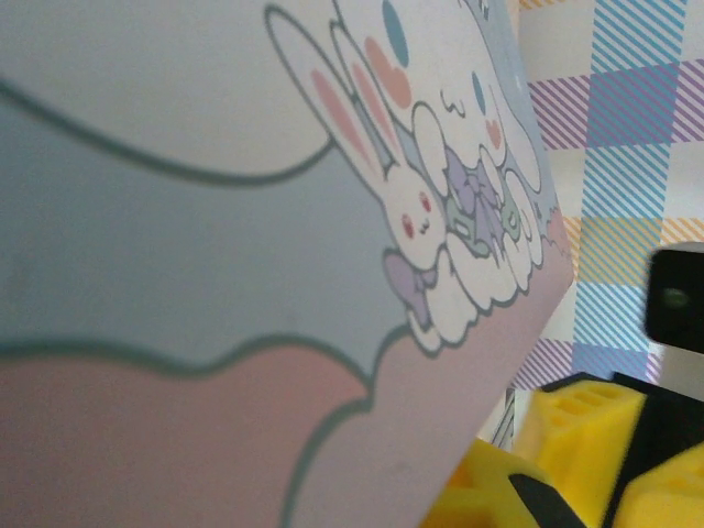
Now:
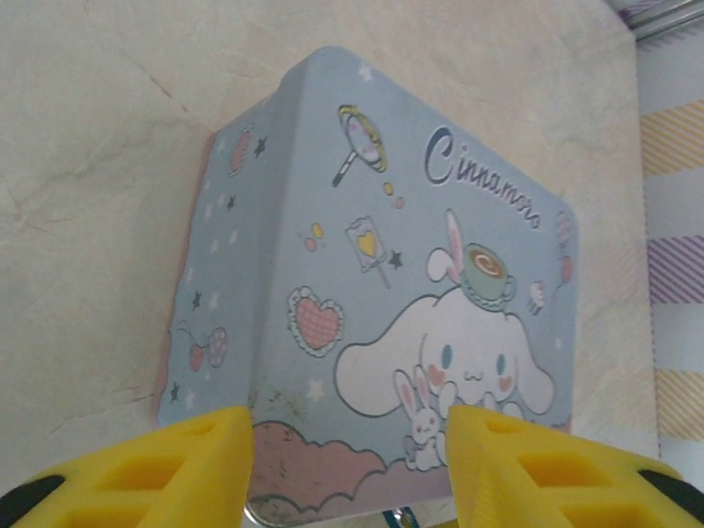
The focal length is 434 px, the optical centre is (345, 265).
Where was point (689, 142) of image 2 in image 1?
out of view
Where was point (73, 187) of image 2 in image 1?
out of view
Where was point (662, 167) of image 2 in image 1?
[535, 0]
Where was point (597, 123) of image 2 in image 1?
out of view
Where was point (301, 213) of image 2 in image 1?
out of view
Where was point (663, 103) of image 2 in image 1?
out of view
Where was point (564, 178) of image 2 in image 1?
out of view
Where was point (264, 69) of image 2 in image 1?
out of view
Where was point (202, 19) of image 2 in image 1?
out of view
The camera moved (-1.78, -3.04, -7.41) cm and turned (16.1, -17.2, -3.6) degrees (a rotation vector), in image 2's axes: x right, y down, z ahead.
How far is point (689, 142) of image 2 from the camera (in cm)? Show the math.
Same point in image 1: out of view, so can't triangulate
Depth by eye ≈ 56.4 cm
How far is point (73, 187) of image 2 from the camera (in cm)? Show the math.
Same point in image 1: out of view, so can't triangulate
Depth by eye ≈ 14.2 cm
